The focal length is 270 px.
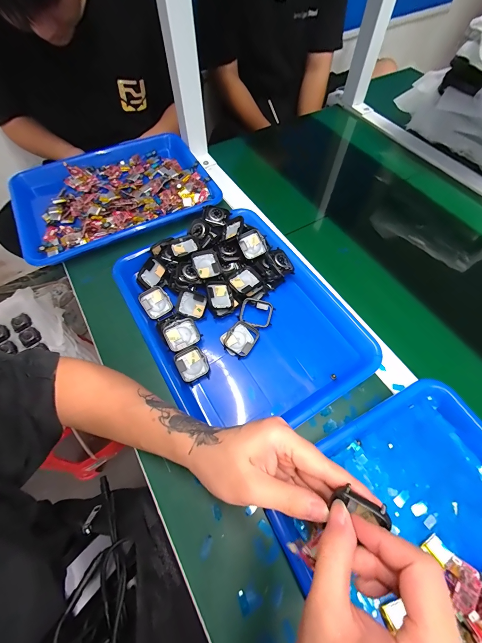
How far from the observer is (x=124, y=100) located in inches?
26.20

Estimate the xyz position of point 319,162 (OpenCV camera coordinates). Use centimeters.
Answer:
(24.4, -49.3, 84.6)

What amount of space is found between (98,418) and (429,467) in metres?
0.356

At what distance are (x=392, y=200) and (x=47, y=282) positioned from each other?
4.636 feet

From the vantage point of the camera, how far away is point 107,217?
1.530 feet

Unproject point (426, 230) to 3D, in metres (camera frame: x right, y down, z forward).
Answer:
(0.455, -0.222, 0.670)

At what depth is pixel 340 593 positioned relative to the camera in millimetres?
156

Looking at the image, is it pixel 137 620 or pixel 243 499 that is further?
pixel 137 620

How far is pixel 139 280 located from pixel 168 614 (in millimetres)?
423

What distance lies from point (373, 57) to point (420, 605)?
867 mm

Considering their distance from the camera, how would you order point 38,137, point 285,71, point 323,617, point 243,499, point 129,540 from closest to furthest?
point 323,617, point 243,499, point 129,540, point 38,137, point 285,71

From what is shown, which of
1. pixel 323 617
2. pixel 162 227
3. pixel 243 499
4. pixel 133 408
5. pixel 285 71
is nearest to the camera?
pixel 323 617

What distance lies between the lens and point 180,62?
433mm

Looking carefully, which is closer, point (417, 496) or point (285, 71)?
point (417, 496)

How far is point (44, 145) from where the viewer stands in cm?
78.8

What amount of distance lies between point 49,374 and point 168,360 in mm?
126

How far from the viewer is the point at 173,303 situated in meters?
0.395

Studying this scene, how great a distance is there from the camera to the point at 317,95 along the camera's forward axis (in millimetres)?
908

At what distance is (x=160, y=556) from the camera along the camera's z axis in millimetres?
365

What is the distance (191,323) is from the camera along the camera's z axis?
369 mm

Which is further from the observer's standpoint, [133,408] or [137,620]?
[137,620]

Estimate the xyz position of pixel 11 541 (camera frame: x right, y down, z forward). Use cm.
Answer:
(-21.0, 20.1, 25.0)

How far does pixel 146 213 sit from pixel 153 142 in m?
0.191
